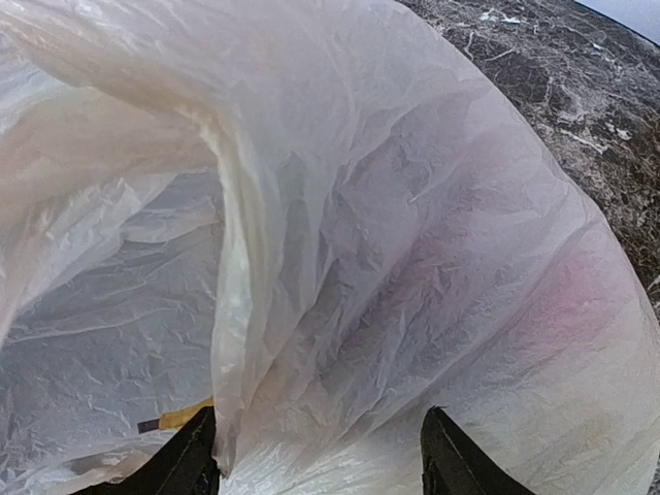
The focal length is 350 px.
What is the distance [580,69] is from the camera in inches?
9.50

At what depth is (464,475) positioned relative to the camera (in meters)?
0.062

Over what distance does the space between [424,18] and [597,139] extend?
0.662 ft

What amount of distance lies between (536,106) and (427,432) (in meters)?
0.277

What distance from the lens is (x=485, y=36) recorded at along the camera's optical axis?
272 millimetres

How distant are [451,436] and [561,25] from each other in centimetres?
39.8

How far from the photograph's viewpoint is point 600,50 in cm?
24.0

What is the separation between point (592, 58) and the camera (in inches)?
9.47

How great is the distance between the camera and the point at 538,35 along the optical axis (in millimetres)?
259

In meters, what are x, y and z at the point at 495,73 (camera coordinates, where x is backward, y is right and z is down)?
(-0.260, 0.154, -0.154)

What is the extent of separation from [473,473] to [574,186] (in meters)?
0.245

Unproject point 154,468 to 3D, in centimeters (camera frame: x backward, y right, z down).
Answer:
(-5.9, -3.5, 4.7)

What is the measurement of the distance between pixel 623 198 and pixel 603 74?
0.435 ft

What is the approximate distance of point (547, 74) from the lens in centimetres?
24.8

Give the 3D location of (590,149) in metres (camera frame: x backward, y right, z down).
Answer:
(-0.224, 0.222, -0.082)

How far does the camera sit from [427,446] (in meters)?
0.087

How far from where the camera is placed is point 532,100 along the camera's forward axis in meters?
0.246
